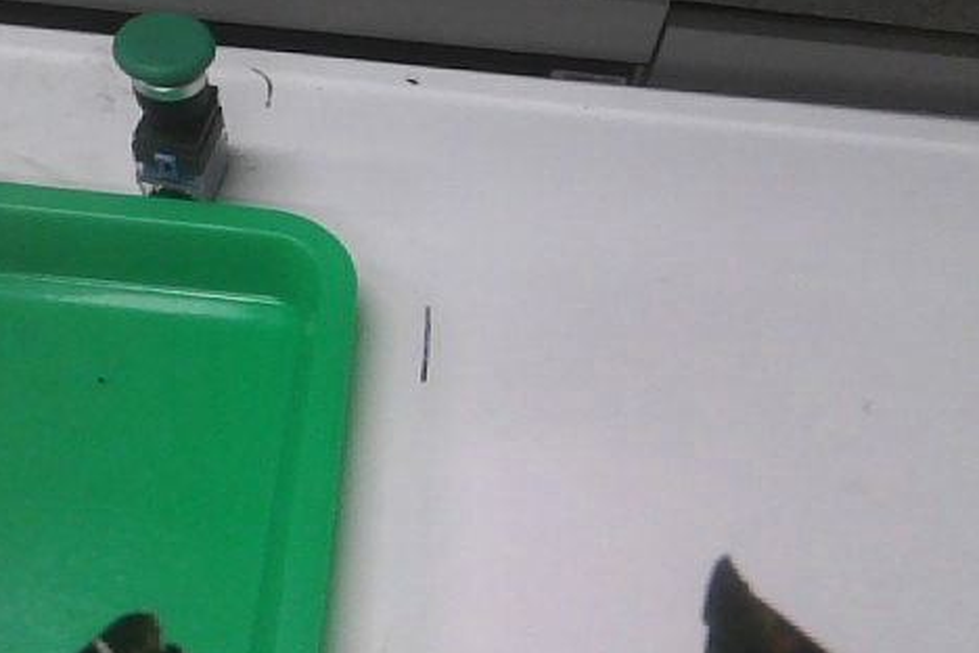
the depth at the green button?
about 38.7 centimetres
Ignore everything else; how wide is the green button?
about 3.7 centimetres
